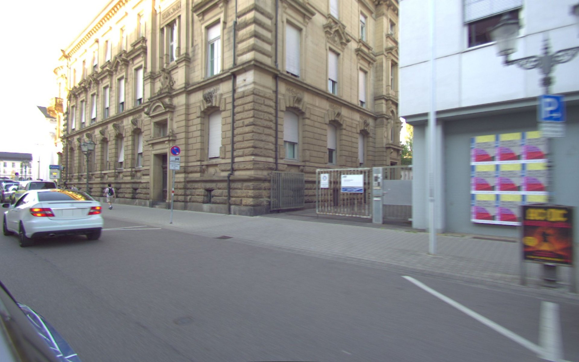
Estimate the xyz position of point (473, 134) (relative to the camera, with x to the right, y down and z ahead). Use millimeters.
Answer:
(5724, -1328, 9128)

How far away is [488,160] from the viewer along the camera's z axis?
8.77 m

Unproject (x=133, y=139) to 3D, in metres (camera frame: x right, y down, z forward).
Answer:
(-12.33, -3.21, 24.47)

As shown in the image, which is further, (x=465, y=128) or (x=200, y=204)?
(x=200, y=204)

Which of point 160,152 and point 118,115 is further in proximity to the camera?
point 118,115

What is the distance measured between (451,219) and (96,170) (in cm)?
3133

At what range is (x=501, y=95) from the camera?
26.4ft

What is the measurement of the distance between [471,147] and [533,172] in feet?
5.46

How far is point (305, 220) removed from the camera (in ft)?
42.0

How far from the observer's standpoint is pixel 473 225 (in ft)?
30.0

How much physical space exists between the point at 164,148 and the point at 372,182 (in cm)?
1417

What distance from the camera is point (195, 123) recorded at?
60.0 feet

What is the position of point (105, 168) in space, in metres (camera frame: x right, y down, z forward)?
(-17.35, -1.12, 29.19)

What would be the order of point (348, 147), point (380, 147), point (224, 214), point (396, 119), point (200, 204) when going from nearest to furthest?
point (224, 214), point (200, 204), point (348, 147), point (380, 147), point (396, 119)

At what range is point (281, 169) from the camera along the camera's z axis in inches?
642

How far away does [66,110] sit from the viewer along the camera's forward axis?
36.8 metres

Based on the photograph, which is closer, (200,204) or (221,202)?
(221,202)

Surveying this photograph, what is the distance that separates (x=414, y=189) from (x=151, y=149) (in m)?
17.6

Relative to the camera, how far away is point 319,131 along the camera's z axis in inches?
757

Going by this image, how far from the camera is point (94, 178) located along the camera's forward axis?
30.8m

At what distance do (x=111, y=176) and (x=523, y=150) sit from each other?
94.5 ft

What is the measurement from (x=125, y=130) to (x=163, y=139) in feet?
25.7

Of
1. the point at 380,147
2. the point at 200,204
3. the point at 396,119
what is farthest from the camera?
the point at 396,119
